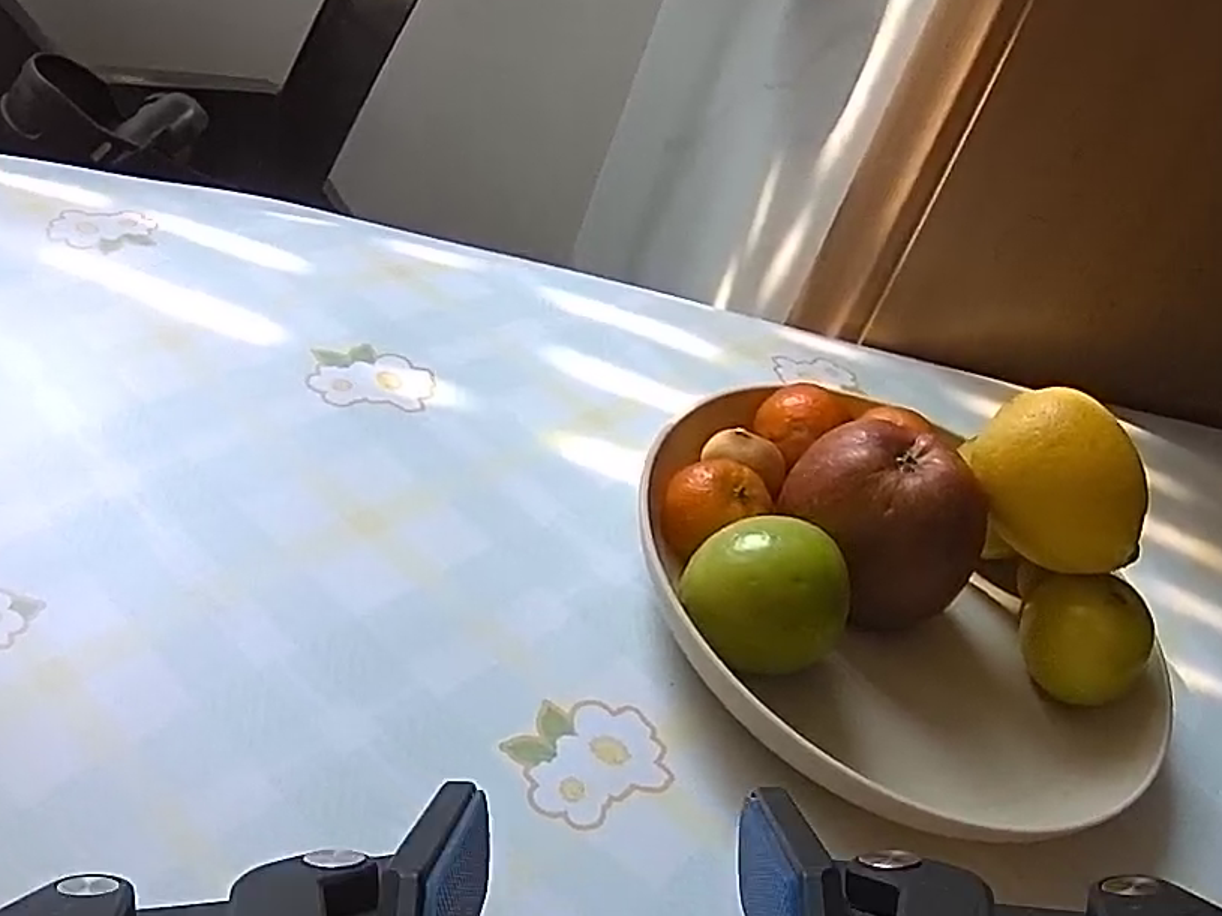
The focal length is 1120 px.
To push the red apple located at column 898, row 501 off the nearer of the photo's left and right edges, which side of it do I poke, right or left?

Left.

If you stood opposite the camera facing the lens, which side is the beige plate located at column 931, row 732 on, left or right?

Left.

